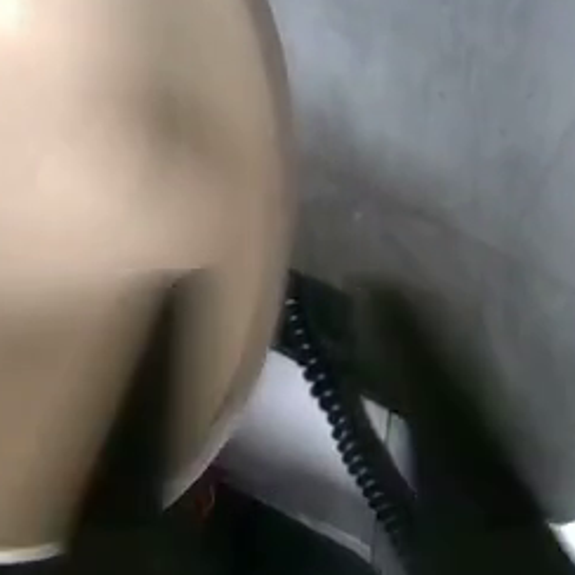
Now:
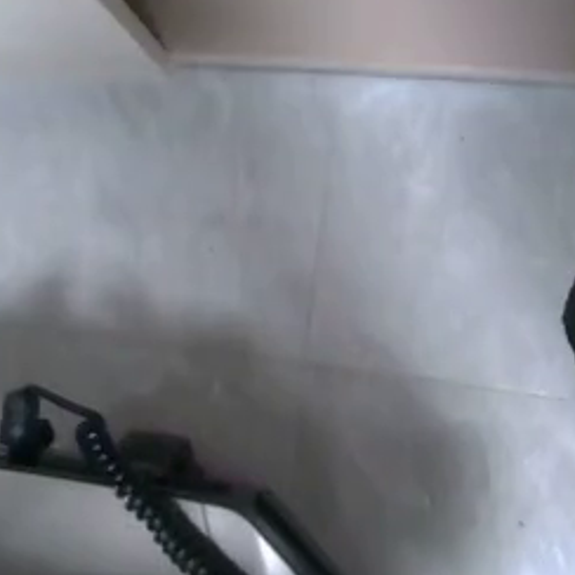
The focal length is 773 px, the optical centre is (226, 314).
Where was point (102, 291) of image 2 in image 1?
[307, 107]
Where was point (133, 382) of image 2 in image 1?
[308, 215]
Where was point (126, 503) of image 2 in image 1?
[310, 382]
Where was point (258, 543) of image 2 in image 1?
hidden
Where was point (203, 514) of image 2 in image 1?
[387, 418]
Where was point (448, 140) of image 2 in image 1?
out of view
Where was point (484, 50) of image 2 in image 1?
out of view
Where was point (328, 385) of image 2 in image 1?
[521, 285]
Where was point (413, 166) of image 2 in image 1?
out of view
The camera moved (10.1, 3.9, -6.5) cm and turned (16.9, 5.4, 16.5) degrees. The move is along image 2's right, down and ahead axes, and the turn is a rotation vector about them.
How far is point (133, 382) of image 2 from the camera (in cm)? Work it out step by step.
Match in image 1: (308, 215)
Lens distortion: small
With the camera's turn undone = (308, 215) rotated by (-16.9, -5.4, -16.5) degrees = (237, 433)
Disparity in x = 237 - 133 = 104 px
Pixels from centre = 237 - 226 = 11 px
Depth = (focal length × move right - pixels from centre × move ahead) / disparity = (773 × 10.1 - 11 × (-6.5)) / 104 = (7807.3 - (-71.5)) / 104 = 7878.8 / 104 = 75.8 cm
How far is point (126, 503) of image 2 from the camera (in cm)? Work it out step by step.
Match in image 1: (310, 382)
Lens distortion: small
With the camera's turn undone = (310, 382) rotated by (-16.9, -5.4, -16.5) degrees = (291, 602)
Disparity in x = 291 - 126 = 165 px
Pixels from centre = 291 - 226 = 65 px
Depth = (focal length × move right - pixels from centre × move ahead) / disparity = (773 × 10.1 - 65 × (-6.5)) / 165 = (7807.3 - (-422.5)) / 165 = 8229.8 / 165 = 49.9 cm
